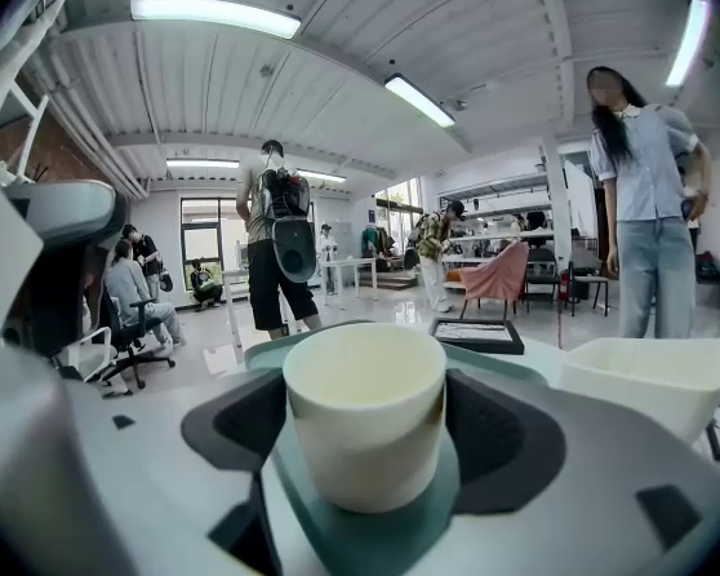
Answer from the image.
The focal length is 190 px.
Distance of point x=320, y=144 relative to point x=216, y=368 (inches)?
143.1

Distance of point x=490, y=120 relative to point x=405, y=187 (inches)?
161.3

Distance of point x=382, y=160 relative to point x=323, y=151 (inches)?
51.7

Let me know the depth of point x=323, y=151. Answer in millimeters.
3184

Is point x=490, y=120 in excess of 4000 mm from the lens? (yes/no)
No.

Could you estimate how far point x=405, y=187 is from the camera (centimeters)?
610.6

